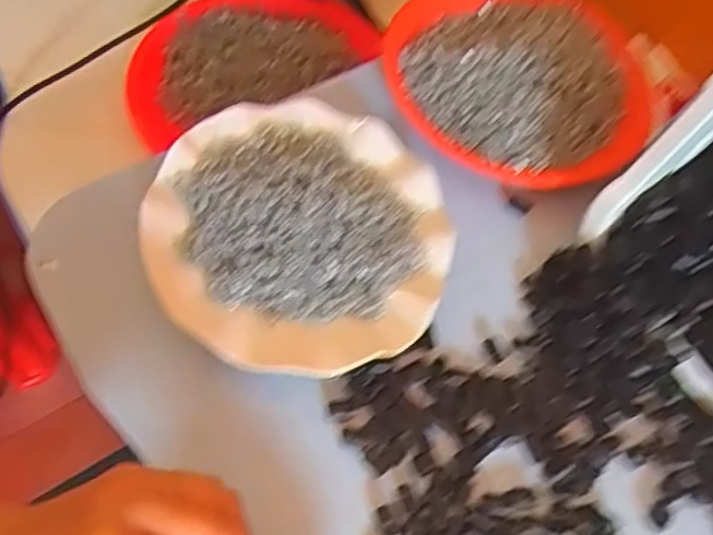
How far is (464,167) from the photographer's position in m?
0.461

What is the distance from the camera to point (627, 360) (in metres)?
0.415

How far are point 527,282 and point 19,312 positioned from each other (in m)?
0.789

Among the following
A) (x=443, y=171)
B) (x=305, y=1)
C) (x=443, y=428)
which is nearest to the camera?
(x=443, y=428)

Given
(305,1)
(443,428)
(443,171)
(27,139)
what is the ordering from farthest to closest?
(305,1)
(27,139)
(443,171)
(443,428)

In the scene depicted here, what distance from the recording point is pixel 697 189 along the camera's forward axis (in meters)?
0.403

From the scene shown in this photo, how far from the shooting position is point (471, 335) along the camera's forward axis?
16.72 inches

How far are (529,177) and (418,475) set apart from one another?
0.208 m

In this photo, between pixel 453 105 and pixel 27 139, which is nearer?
pixel 453 105

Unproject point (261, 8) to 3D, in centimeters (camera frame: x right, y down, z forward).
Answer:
(-8.4, -22.8, 57.7)

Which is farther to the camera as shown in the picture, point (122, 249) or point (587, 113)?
point (587, 113)

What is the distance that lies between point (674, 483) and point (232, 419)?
0.247 metres

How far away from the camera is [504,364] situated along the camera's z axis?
41.2cm

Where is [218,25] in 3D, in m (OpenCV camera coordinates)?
(-0.118, -0.207, 0.560)

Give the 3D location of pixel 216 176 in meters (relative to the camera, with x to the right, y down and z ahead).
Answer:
(-0.087, -0.057, 0.411)

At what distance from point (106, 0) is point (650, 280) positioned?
1.683 feet

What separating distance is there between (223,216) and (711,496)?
0.311 meters

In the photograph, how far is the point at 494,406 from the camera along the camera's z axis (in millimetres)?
398

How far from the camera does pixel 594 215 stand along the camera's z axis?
420mm

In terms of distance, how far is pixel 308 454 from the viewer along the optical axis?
37.6 cm

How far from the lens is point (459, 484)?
37.5cm

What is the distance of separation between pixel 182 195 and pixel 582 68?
0.292 m
